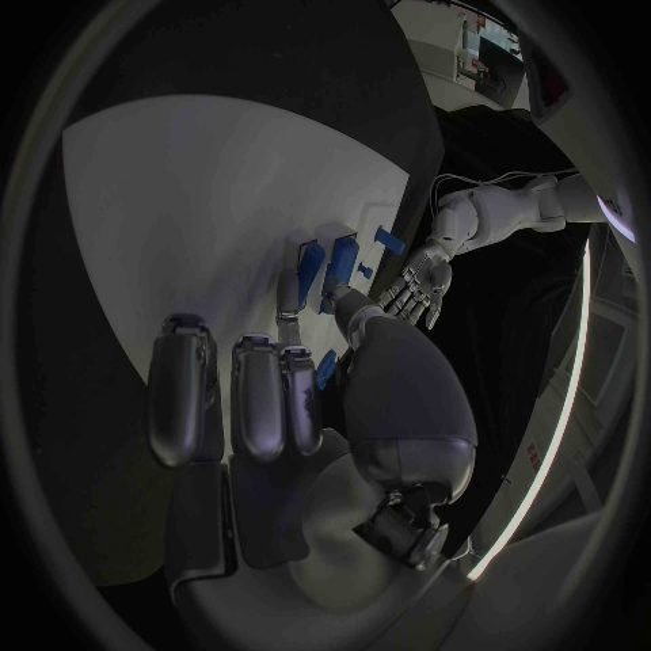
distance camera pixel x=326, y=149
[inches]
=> 4
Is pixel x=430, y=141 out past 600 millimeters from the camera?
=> no
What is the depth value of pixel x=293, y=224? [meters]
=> 0.12
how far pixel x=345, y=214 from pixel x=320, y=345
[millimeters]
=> 185
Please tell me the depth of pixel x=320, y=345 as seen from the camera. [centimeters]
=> 31
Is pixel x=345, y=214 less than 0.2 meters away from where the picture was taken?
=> yes
